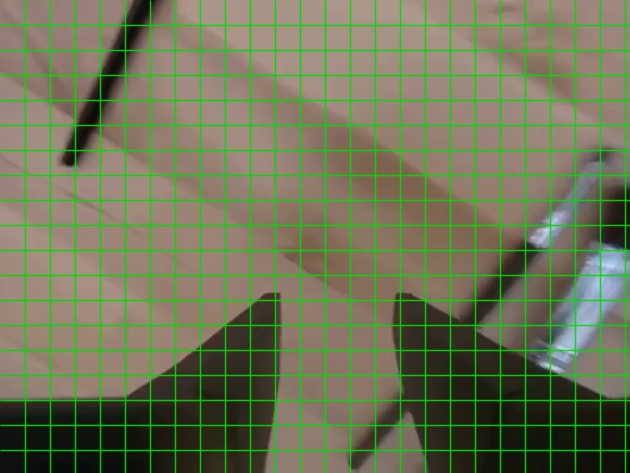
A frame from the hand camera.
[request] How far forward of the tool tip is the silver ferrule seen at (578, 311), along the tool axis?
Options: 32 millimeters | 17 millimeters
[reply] 32 millimeters
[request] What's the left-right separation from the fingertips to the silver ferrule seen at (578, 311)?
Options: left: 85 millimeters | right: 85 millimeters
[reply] right: 85 millimeters
